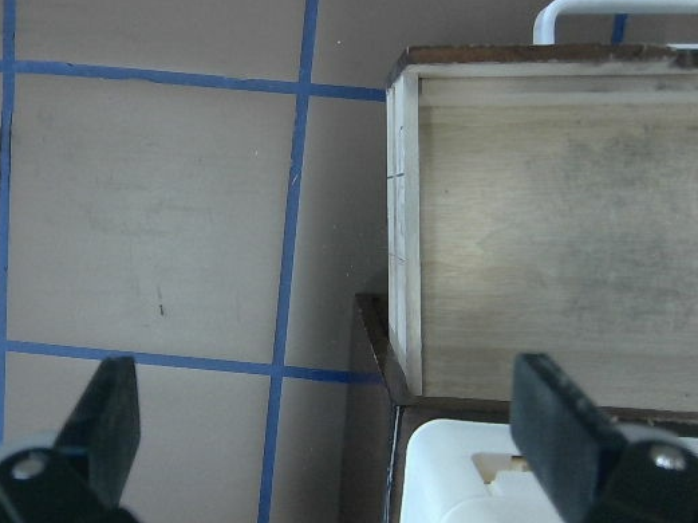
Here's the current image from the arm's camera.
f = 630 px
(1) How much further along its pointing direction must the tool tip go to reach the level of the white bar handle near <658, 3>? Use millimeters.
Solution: 226 millimeters
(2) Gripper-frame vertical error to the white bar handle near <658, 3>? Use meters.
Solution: 0.113 meters up
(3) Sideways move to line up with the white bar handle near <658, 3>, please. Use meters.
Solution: 0.198 meters right
